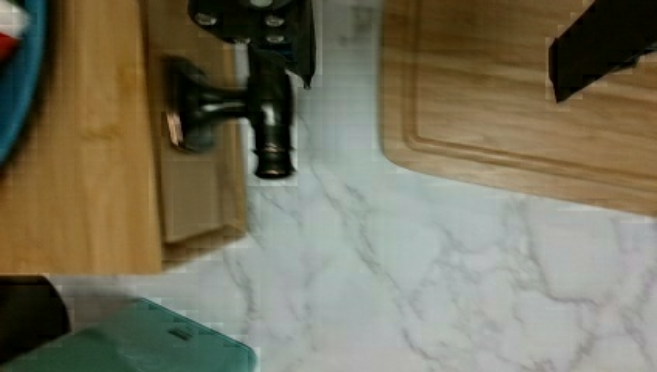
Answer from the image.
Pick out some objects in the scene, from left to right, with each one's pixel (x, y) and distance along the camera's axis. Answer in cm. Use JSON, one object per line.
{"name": "blue bowl", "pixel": [19, 79], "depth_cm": 21.8}
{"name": "wooden drawer", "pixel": [95, 183], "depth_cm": 23.9}
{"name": "wooden cutting board", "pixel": [467, 93], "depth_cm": 31.8}

